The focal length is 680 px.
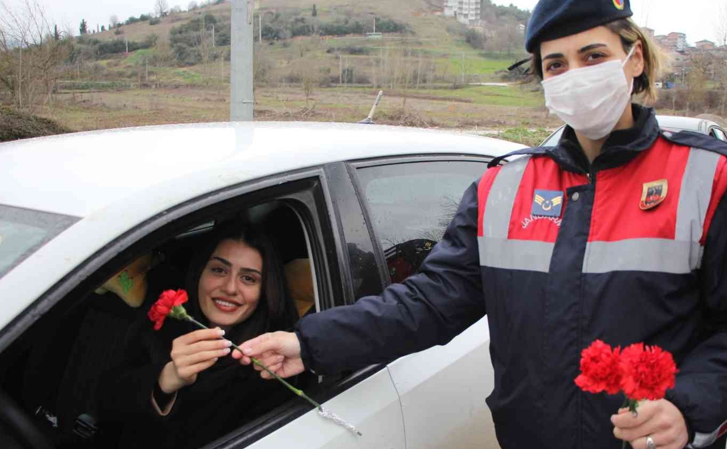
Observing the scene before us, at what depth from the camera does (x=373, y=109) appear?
3180mm

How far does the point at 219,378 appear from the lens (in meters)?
1.85

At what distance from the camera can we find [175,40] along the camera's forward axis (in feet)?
198

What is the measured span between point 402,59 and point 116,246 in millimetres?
47310

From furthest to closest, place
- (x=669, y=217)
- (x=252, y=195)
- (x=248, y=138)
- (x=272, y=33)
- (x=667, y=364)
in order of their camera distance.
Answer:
(x=272, y=33) > (x=248, y=138) > (x=252, y=195) > (x=669, y=217) > (x=667, y=364)

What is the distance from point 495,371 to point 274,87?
145 ft

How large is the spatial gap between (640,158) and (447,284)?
55 centimetres

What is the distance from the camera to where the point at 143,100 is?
29.1 meters

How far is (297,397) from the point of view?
1738 mm

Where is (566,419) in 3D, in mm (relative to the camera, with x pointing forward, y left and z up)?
(1452, -436, -420)

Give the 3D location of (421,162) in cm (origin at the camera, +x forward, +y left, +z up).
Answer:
(233, -20, 21)

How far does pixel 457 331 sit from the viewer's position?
1782 millimetres

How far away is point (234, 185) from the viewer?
1635mm

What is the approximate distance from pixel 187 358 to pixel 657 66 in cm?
137

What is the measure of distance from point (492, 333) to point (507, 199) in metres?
0.32

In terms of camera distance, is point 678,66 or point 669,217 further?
point 678,66

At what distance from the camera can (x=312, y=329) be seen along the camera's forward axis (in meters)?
1.68

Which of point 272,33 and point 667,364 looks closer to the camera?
point 667,364

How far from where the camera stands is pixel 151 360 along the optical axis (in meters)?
1.97

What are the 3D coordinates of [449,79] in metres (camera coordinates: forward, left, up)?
(56.82, -7.21, 12.14)

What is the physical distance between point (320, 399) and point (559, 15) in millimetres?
1087

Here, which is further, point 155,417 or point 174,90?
point 174,90

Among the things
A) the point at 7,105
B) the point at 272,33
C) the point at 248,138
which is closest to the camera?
the point at 248,138
